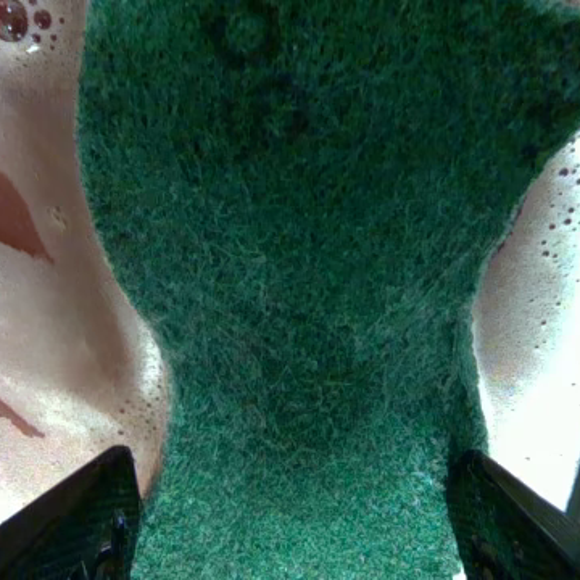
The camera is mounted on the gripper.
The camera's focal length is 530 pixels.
Q1. Find how much the green sponge at (308, 276) is above or below the end effector axis, per the wrist camera.
Options: up 3.8 cm | down 3.8 cm
A1. up 3.8 cm

Q2. By how much, and which way, is the green sponge at (308, 276) off to the side of the gripper?
A2. Right 0.3 cm

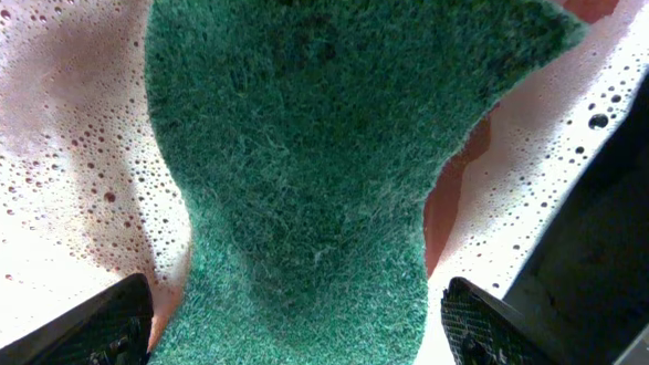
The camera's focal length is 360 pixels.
Q3. Find how much the green sponge at (295, 167) is above or below the end effector axis, per the wrist camera.
Options: down 3.8 cm | up 3.8 cm
A3. up 3.8 cm

